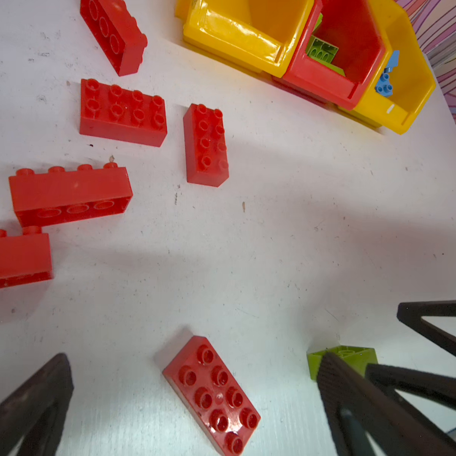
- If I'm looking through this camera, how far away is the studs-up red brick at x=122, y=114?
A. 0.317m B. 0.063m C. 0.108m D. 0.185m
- D
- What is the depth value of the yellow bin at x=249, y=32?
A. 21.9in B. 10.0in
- B
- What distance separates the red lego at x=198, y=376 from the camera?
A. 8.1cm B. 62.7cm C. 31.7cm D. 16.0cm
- D
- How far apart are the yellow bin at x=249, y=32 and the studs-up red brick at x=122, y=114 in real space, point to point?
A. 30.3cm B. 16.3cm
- B
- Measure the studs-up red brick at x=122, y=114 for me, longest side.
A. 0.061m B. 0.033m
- A
